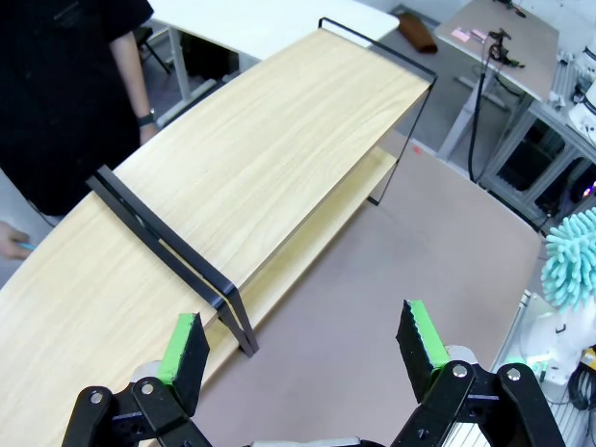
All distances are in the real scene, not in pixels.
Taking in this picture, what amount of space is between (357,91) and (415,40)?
8.543 feet

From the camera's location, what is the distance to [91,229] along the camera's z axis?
1.031 feet

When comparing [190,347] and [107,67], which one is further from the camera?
[107,67]

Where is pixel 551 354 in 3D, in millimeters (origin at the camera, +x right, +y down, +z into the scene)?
(600, 308, 632)

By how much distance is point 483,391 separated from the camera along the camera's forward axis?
0.09m

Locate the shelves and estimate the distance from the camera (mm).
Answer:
(252, 174), 357 mm

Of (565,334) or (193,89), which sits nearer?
(565,334)

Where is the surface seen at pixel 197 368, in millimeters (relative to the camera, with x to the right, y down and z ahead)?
(-38, 55, 120)

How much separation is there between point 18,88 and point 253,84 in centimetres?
39.7

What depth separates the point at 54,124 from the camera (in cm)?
50.1

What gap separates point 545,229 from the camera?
1658mm

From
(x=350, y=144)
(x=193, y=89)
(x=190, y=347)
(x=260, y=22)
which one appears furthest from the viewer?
(x=193, y=89)

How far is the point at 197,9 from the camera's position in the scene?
3.748 feet

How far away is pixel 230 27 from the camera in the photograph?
1.07 metres

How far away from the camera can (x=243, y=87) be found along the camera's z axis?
421 millimetres

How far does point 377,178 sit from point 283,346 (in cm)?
34.0

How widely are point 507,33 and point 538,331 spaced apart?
5.080 feet

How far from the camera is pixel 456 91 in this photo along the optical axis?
231.7 cm
